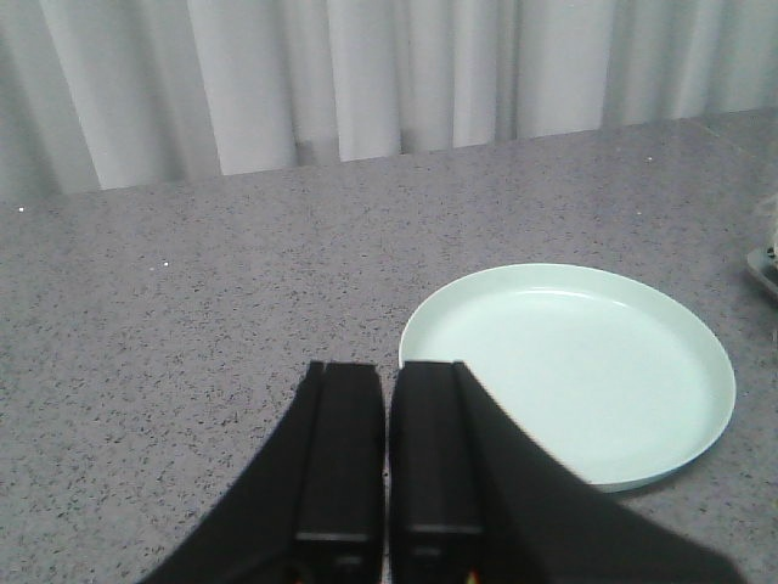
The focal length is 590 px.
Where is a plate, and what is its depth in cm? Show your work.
Pixel: (616, 380)
Edge pixels: (456, 281), (712, 442)
Size in pixels = √((712 - 456)² + (442 - 281)²) = 302 px
Physical size ≈ 18.2 cm
Depth = focal length × physical size / size in pixels = 590 × 18.2 / 302 = 35.6 cm
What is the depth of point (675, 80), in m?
0.685
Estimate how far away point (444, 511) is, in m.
0.077
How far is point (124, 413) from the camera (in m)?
0.361
